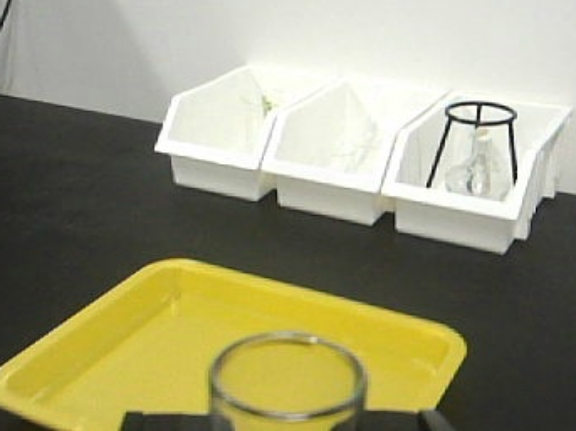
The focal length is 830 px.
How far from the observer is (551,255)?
0.922 metres

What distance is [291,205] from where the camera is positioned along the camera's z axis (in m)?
1.042

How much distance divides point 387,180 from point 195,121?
0.312 meters

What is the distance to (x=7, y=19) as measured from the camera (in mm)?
1440

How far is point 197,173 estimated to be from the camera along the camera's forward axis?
108.9cm

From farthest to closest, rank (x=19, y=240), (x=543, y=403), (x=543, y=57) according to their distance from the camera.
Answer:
(x=543, y=57)
(x=19, y=240)
(x=543, y=403)

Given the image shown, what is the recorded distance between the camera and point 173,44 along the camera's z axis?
129.6 cm

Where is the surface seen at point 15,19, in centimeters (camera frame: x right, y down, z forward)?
(-46.4, -33.5, 143.0)

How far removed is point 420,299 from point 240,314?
183 millimetres

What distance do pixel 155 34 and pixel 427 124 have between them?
1.680 ft

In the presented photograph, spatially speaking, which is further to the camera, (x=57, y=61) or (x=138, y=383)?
(x=57, y=61)

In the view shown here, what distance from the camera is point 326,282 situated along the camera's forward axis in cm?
87.1

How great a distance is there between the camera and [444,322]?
0.797m

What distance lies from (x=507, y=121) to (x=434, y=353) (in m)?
0.341

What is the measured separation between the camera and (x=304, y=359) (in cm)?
10.7

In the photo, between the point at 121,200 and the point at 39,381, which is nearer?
the point at 39,381

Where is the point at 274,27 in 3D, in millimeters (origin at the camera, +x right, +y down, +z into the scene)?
(-19, -270, 1204)

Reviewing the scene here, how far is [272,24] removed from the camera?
47.32 inches

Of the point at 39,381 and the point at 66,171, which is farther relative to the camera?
the point at 66,171

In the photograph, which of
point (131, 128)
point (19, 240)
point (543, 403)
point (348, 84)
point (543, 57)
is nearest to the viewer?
point (543, 403)

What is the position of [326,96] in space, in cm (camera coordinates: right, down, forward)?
(5.2, -15.9, 111.8)

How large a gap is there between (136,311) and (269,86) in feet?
1.730

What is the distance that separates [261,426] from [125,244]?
0.875 meters
